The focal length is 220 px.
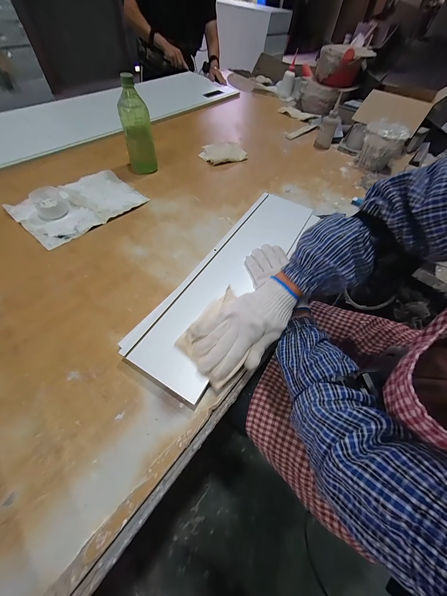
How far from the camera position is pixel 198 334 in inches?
13.83

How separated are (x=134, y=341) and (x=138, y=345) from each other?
13 millimetres

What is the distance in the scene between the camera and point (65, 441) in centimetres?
30.0

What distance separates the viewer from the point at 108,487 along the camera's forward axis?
275mm

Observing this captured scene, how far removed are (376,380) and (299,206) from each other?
480mm

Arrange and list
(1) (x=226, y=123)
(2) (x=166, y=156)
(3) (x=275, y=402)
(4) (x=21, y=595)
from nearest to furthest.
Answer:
(4) (x=21, y=595), (3) (x=275, y=402), (2) (x=166, y=156), (1) (x=226, y=123)

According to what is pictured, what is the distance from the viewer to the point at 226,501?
2.960ft

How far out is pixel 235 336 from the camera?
335 mm

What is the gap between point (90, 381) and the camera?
0.344 meters

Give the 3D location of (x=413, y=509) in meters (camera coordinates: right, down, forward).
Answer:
(0.127, 0.140, 0.147)

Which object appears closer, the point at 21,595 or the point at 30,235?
the point at 21,595

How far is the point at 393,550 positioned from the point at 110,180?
33.26 inches

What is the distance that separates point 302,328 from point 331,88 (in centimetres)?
124.8

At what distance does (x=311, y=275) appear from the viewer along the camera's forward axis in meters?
0.325

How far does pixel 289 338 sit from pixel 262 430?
0.575 ft

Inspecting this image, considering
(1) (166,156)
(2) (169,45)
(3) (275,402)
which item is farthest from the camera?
(2) (169,45)

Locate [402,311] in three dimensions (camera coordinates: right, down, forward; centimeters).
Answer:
(52.4, 3.9, 65.0)

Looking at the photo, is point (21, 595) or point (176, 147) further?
point (176, 147)

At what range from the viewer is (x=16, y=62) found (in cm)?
109.9

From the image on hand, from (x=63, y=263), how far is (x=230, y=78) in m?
1.533

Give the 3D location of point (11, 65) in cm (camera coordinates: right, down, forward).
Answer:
(-104.4, -114.4, 109.2)

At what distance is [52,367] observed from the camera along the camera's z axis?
351mm
